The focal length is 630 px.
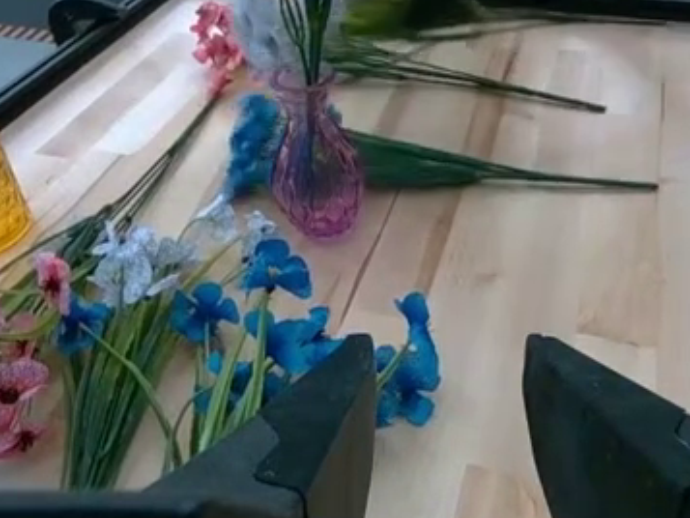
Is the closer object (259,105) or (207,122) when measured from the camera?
(259,105)

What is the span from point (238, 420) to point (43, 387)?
10.9 centimetres

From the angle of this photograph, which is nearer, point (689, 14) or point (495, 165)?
point (495, 165)

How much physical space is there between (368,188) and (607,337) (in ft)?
0.64

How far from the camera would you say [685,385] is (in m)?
0.31

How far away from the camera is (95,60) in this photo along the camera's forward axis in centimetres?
63.4

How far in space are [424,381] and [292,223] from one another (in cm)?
15.2

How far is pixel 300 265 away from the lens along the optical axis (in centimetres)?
29.2

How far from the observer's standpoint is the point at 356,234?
41.8 centimetres

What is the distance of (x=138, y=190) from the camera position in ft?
1.55

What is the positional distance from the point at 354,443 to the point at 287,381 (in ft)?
0.73

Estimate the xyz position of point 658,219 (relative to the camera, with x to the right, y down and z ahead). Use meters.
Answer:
(0.208, -0.026, 0.400)

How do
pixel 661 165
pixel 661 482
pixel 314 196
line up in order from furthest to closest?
pixel 661 165 > pixel 314 196 > pixel 661 482

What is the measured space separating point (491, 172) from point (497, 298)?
0.12 metres

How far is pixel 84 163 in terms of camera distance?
1.667ft

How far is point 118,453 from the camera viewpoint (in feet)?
1.03

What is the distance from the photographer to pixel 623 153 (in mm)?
453

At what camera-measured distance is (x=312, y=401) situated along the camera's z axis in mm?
79

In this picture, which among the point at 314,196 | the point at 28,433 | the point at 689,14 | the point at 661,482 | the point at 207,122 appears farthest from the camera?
the point at 689,14

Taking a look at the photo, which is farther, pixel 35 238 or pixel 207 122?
pixel 207 122

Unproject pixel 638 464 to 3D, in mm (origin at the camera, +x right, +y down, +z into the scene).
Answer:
(31, 22, 63)

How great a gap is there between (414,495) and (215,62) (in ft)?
1.42

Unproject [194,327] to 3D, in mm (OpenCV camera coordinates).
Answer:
(-81, 37, 348)
